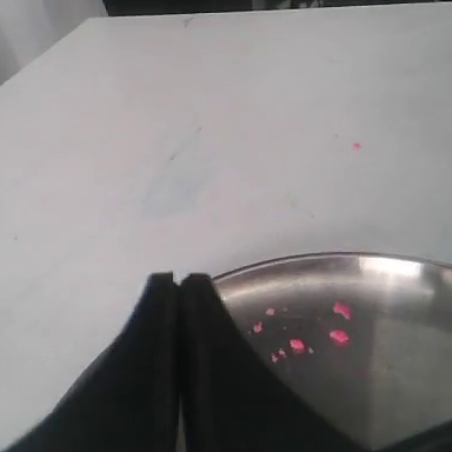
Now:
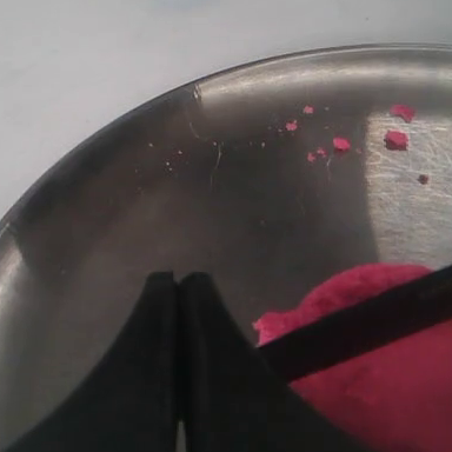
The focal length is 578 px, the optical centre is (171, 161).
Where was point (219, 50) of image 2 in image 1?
[198, 251]
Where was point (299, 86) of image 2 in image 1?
[261, 290]
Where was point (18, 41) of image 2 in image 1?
[33, 253]
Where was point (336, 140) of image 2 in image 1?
[292, 341]
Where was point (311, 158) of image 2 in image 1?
[274, 359]
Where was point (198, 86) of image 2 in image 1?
hidden
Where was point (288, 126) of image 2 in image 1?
[255, 328]
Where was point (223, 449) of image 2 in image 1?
on the gripper
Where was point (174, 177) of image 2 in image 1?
hidden
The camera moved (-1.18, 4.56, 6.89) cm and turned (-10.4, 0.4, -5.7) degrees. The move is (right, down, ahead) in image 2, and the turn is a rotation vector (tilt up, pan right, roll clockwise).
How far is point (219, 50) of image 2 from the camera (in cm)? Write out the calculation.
In image 1: (198, 251)
Lens distortion: small
Corrected for the turn = (198, 251) rotated by (10.4, -0.4, 5.7) degrees = (190, 148)
Parallax in y = 148 − 50 = 98 px
Pixels from centre = 148 − 161 = -13 px
Depth = (focal length × move down − pixels from centre × move ahead) ÷ parallax = (578 × 4.56 − (-13) × 6.89) ÷ 98 = (2635.68 − (-89.57)) ÷ 98 = 2725.25 ÷ 98 = 27.8 cm
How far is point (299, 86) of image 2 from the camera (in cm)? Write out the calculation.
In image 1: (261, 290)
Lens distortion: small
Corrected for the turn = (261, 290) rotated by (10.4, -0.4, 5.7) degrees = (247, 191)
Parallax in y = 191 − 86 = 105 px
Pixels from centre = 191 − 161 = 30 px
Depth = (focal length × move down − pixels from centre × move ahead) ÷ parallax = (578 × 4.56 − 30 × 6.89) ÷ 105 = (2635.68 − 206.7) ÷ 105 = 2428.98 ÷ 105 = 23.1 cm
